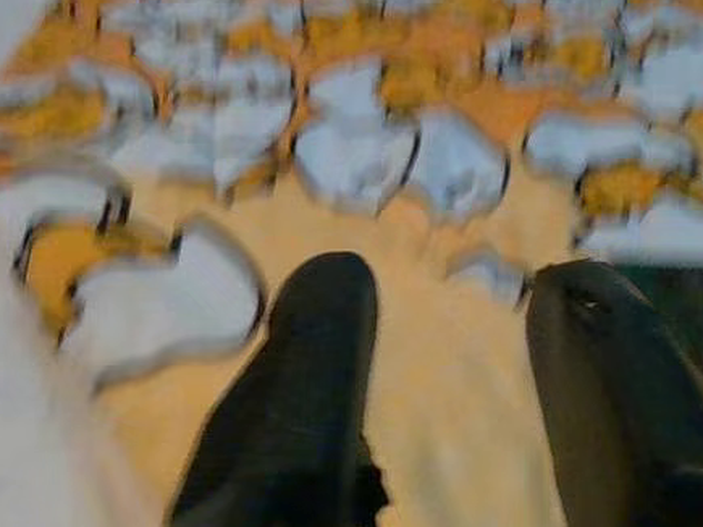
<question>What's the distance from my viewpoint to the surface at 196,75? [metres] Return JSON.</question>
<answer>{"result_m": 0.65}</answer>
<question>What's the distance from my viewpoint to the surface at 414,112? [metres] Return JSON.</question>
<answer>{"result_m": 0.57}</answer>
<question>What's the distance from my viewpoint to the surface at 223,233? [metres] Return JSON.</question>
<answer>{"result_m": 0.40}</answer>
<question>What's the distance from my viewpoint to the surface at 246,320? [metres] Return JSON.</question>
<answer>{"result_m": 0.33}</answer>
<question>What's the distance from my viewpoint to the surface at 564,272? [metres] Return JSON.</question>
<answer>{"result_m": 0.09}</answer>
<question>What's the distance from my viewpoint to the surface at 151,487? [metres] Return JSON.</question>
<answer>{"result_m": 0.29}</answer>
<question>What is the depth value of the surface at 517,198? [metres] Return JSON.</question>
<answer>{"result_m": 0.45}</answer>
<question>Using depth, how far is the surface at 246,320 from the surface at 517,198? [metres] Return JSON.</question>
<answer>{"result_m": 0.22}</answer>
